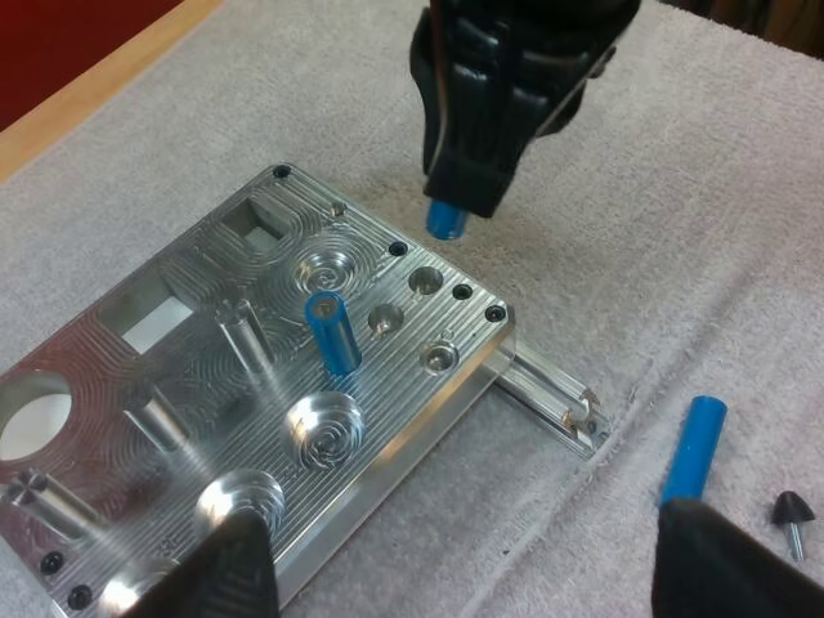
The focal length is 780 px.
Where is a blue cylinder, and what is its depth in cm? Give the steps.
Location: (325, 309)
Edges: (315, 338), (350, 327)
Apparent size = √((350 - 315)² + (338 - 327)²) = 37 px
Actual size ≈ 1.7 cm
Distance from the camera = focal length × actual size / apparent size = 780 × 1.7 / 37 = 35.8 cm
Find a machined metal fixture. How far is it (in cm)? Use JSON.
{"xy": [278, 366], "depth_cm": 39.2}
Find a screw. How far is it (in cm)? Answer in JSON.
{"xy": [791, 511], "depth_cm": 37.2}
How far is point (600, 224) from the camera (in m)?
0.495
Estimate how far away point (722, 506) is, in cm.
39.0
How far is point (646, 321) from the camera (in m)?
0.454
